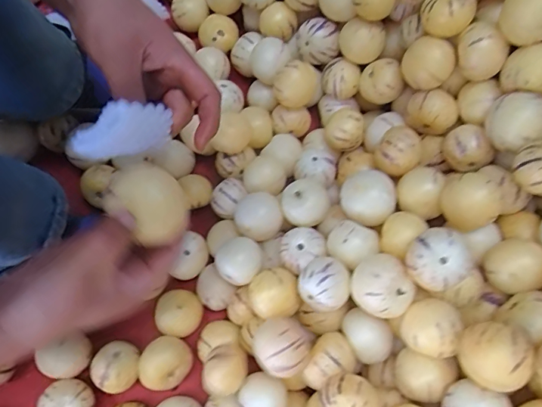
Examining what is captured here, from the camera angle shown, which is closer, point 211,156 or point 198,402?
point 198,402

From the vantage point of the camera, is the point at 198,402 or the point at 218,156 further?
the point at 218,156

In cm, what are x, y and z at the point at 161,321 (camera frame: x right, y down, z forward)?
(-11.8, 12.8, 46.0)

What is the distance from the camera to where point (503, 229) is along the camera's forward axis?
1.322 ft

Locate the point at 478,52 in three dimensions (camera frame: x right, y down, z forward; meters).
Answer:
(0.193, -0.141, 0.398)

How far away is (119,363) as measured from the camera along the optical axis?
43.4 cm

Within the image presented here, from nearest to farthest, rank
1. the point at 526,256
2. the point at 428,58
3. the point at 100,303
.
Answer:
the point at 100,303
the point at 526,256
the point at 428,58

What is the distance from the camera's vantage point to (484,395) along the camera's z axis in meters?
0.325

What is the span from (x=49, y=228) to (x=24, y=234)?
0.83 inches

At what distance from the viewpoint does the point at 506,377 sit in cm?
30.9

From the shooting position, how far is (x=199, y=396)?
1.491 feet

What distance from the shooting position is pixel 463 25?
0.405 m

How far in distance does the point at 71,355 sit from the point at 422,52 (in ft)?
1.555

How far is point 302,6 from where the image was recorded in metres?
0.499

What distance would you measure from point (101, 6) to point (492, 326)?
365 mm

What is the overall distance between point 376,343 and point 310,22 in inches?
13.87

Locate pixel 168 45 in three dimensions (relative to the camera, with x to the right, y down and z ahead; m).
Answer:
(-0.073, -0.113, 0.303)

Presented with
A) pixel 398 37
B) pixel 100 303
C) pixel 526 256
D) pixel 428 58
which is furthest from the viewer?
pixel 398 37

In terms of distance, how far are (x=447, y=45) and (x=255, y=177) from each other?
236mm

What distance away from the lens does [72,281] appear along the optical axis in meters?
0.260

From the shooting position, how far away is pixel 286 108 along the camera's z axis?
506 mm

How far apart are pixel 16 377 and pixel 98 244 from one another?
12.10 inches

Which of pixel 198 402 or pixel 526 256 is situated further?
pixel 198 402
